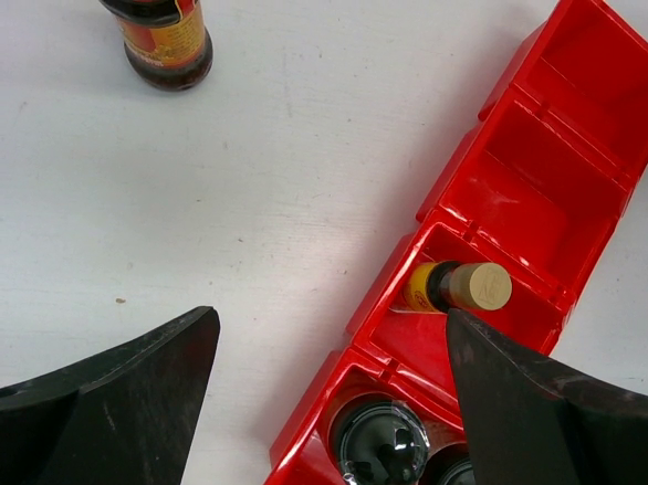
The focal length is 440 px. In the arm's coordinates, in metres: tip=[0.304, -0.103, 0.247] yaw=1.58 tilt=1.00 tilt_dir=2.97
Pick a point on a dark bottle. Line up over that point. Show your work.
Dark bottle: pixel (168, 41)
Spot straight below the gripper: (270, 313)
Error right in the picture ≈ -0.078 m
Error up in the picture ≈ 0.182 m
Picture right, in the arm's axes = (cos(yaw), sin(yaw)) = (cos(1.58), sin(1.58)) = (-0.009, 1.000)
Picture up, in the arm's axes = (-sin(yaw), cos(yaw)) = (-1.000, -0.009)
Move = error right · picture right + error up · picture up = -0.078 · (-0.009, 1.000) + 0.182 · (-1.000, -0.009) = (-0.181, -0.080) m
Goal = tip + move = (0.304, -0.103) + (-0.181, -0.080) = (0.123, -0.183) m
Distance to move = √((-0.181)² + (-0.080)²) = 0.198 m
Lined up to begin with (within 0.02 m)? 0.198 ≥ 0.02, so no
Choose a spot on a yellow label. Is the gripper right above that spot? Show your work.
Yellow label: pixel (416, 298)
Spot straight below the gripper: (270, 313)
Error right in the picture ≈ 0.095 m
Error up in the picture ≈ 0.011 m
Picture right, in the arm's axes = (cos(yaw), sin(yaw)) = (cos(1.58), sin(1.58)) = (-0.009, 1.000)
Picture up, in the arm's axes = (-sin(yaw), cos(yaw)) = (-1.000, -0.009)
Move = error right · picture right + error up · picture up = 0.095 · (-0.009, 1.000) + 0.011 · (-1.000, -0.009) = (-0.012, 0.095) m
Goal = tip + move = (0.304, -0.103) + (-0.012, 0.095) = (0.292, -0.008) m
Distance to move = √((-0.012)² + 0.095²) = 0.096 m
Lined up (within 0.02 m)? 0.096 ≥ 0.02, so no
